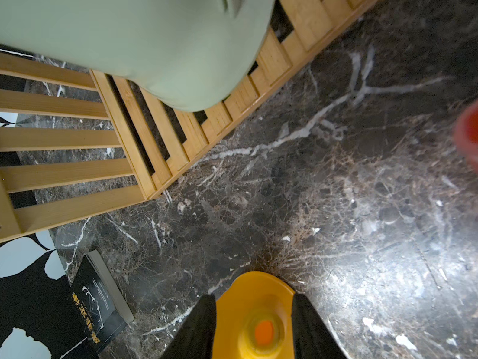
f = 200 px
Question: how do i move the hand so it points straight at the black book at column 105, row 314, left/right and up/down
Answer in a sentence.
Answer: In the wrist camera view, aligning the jaws with the black book at column 105, row 314 takes a move of 278 mm to the left and 287 mm down.

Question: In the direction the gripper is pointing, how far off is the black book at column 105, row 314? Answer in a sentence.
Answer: The forward offset of the black book at column 105, row 314 from the gripper's fingertips along the tool axis is 179 mm.

